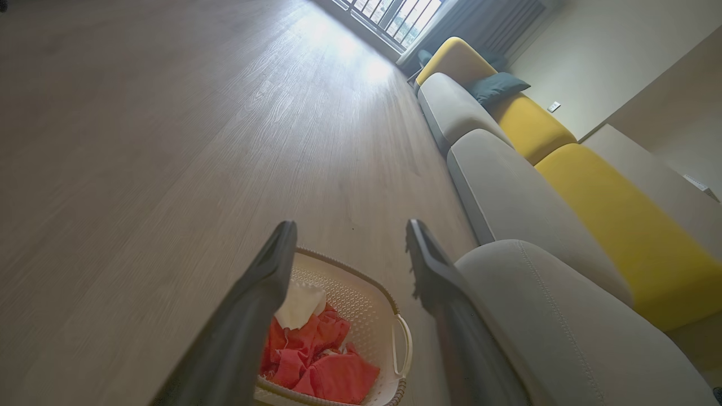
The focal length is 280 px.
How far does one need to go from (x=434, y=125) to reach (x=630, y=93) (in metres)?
1.37

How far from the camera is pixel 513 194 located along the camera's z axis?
124.4 cm

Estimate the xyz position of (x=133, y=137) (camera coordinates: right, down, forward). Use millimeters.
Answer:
(-535, -137, 645)

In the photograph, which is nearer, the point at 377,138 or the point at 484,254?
the point at 484,254

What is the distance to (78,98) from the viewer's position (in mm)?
624

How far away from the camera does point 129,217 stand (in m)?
0.53

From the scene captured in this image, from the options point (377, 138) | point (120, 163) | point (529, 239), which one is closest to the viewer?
point (120, 163)

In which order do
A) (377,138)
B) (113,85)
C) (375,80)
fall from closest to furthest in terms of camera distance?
(113,85)
(377,138)
(375,80)

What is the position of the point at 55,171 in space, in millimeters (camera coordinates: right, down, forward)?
(-575, -43, 499)

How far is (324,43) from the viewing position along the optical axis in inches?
84.57

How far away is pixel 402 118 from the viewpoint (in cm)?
202.6

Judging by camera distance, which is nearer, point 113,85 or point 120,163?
point 120,163

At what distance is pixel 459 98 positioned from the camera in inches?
82.58

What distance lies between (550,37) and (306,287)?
360.0 centimetres

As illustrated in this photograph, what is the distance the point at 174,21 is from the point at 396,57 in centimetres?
285.6

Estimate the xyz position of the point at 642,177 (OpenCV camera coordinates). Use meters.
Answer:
(1.713, -0.103, 1.578)

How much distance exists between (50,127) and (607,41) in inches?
132.41

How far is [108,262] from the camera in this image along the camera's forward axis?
0.46 m

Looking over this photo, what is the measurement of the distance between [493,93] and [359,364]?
2583mm

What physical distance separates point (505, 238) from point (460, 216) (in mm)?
296

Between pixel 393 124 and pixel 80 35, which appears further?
pixel 393 124

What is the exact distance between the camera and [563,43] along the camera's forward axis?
2.60m

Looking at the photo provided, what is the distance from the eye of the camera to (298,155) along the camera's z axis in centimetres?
97.9
